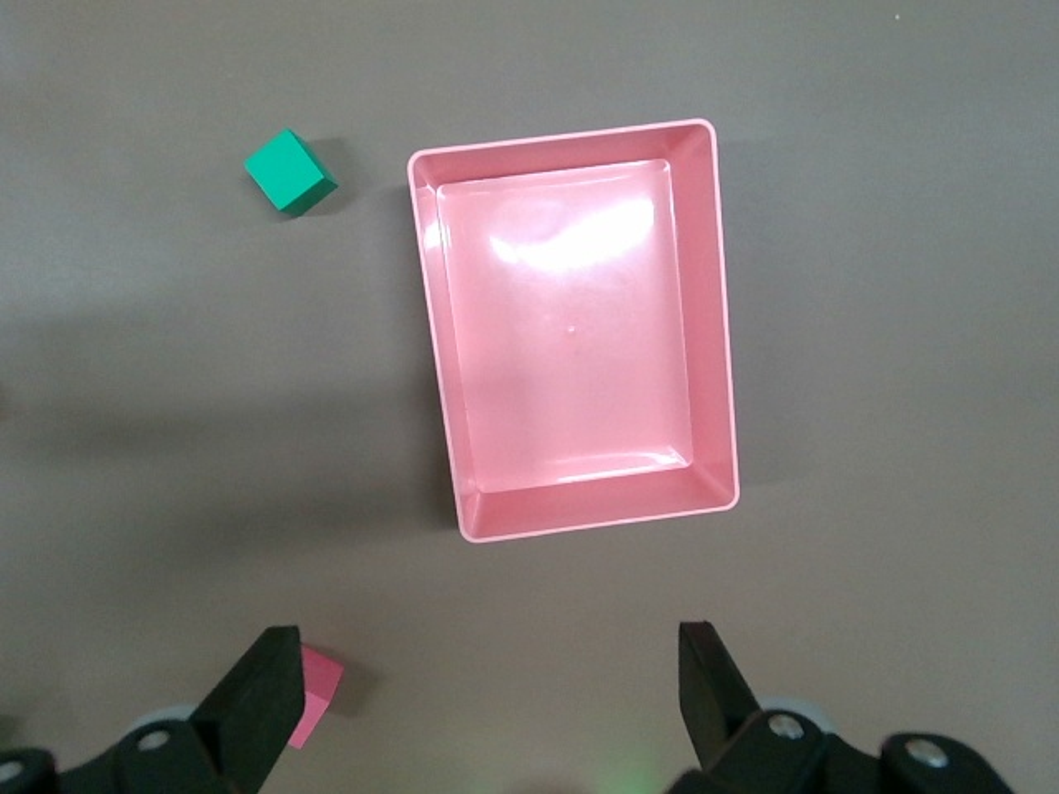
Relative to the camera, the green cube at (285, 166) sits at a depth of 21 in.
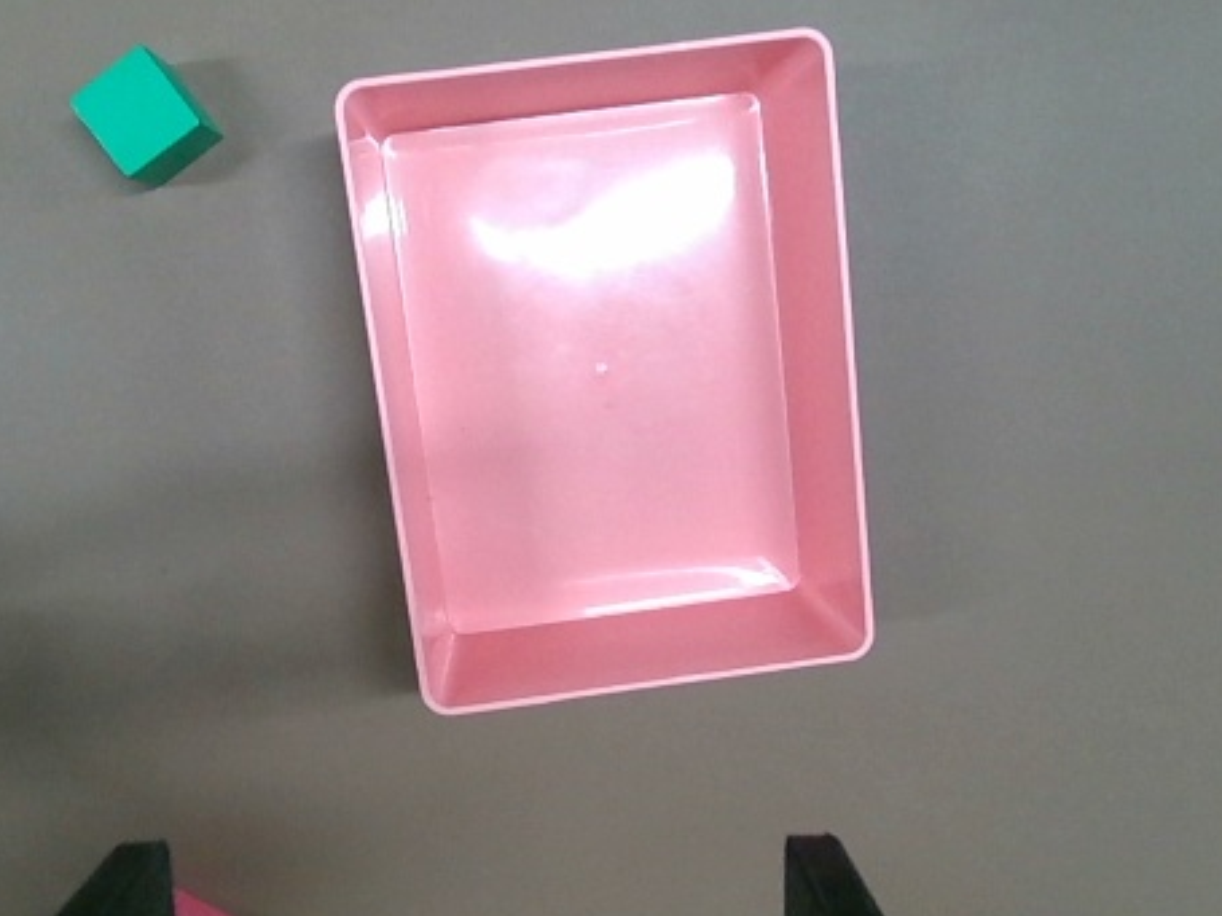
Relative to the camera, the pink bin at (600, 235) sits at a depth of 24 in.
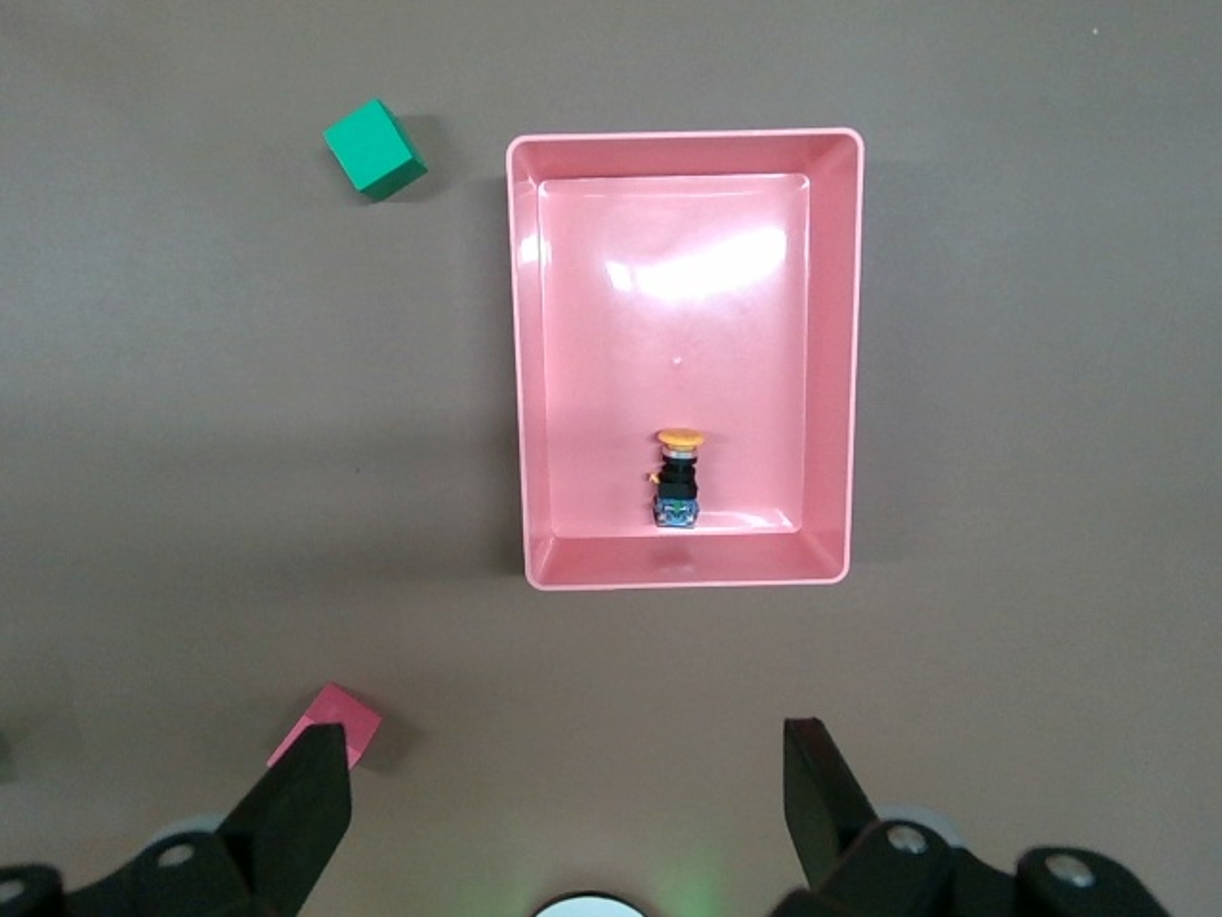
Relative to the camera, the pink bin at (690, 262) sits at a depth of 24 in.
